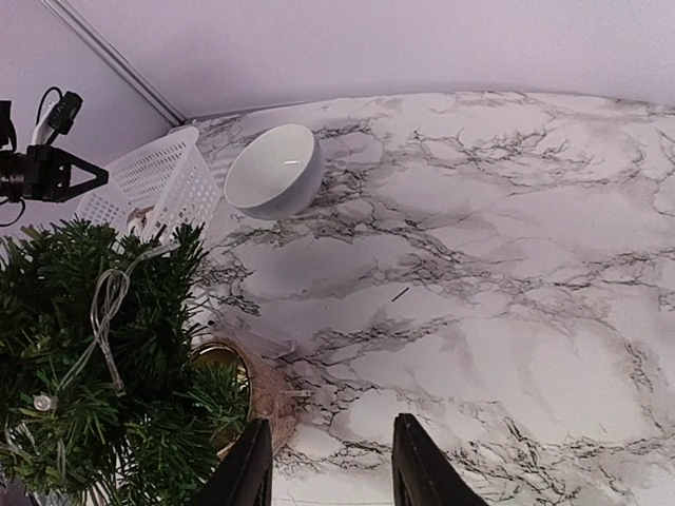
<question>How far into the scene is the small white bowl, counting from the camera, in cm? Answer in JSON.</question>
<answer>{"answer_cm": 41.9}</answer>
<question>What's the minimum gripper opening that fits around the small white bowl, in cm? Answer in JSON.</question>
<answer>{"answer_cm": 10.8}</answer>
